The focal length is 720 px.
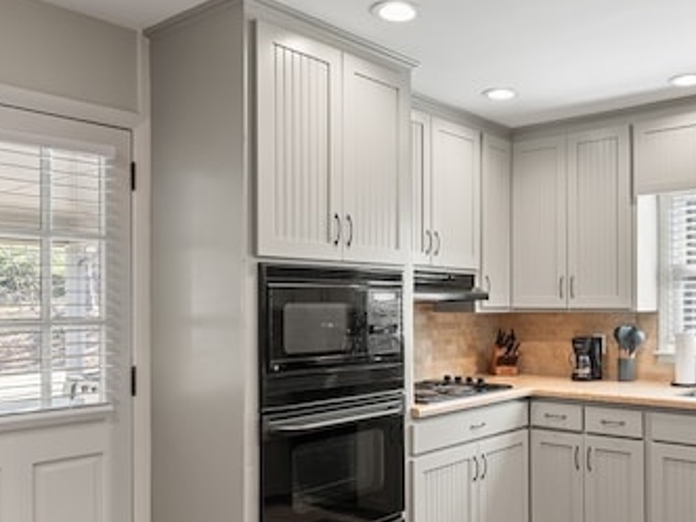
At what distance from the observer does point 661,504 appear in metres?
3.19

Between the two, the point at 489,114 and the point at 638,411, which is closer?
the point at 638,411

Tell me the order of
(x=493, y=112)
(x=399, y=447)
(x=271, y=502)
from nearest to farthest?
1. (x=271, y=502)
2. (x=399, y=447)
3. (x=493, y=112)

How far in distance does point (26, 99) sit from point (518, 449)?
2690 millimetres

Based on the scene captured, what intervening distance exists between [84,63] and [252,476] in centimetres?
164

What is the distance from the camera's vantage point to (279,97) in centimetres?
272

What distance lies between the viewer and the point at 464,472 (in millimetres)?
3348

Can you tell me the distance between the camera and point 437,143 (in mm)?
3834

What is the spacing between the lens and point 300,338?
273 cm

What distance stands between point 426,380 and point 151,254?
175 cm

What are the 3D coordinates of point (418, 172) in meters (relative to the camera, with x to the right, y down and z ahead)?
(0.37, -0.44, 3.70)

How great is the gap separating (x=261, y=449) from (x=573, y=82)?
227 centimetres

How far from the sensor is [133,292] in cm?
295

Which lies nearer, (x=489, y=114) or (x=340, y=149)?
(x=340, y=149)

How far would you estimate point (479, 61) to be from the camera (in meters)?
3.23

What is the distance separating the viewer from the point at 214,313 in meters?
2.67

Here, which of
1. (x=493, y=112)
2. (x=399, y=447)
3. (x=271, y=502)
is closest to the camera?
(x=271, y=502)

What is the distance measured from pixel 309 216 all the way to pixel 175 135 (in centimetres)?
60

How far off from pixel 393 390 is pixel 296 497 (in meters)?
0.65

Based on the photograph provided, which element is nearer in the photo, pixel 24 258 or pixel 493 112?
pixel 24 258

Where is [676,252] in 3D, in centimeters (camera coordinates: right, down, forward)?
(188, -5, 392)

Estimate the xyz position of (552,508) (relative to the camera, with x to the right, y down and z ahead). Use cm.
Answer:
(108, 131, 362)

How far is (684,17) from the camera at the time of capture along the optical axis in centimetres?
263
